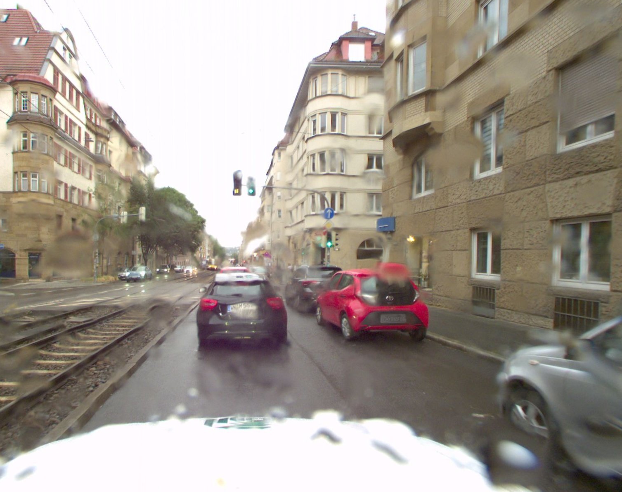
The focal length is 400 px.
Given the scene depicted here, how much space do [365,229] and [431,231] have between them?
2000cm

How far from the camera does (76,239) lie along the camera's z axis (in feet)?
122

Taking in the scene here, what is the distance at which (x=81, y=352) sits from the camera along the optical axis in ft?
23.0

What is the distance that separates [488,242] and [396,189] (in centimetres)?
644

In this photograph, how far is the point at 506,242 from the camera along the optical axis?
36.5 ft

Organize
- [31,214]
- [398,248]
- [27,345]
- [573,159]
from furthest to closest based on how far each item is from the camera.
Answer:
[31,214] → [398,248] → [573,159] → [27,345]

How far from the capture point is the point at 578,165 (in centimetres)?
914

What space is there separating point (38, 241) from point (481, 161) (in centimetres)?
3230

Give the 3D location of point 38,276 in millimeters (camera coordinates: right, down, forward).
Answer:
(-23653, 2527, 30653)

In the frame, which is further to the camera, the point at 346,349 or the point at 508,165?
the point at 508,165

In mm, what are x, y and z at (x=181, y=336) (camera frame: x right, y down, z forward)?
(-2918, 2005, 8455)

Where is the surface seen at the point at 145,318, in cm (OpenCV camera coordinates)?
(-532, 227, 1188)

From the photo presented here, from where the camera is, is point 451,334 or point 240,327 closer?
point 240,327

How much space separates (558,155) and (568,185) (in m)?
0.72

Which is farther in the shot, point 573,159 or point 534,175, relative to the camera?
point 534,175

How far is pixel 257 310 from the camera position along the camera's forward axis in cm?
728

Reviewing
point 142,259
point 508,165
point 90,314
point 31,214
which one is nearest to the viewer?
point 508,165

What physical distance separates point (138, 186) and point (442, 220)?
156ft

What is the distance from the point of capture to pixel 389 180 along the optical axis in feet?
61.3

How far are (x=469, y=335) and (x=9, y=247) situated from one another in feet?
113

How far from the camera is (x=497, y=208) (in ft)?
37.7

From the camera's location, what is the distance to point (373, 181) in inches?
1378

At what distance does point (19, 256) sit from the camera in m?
29.1
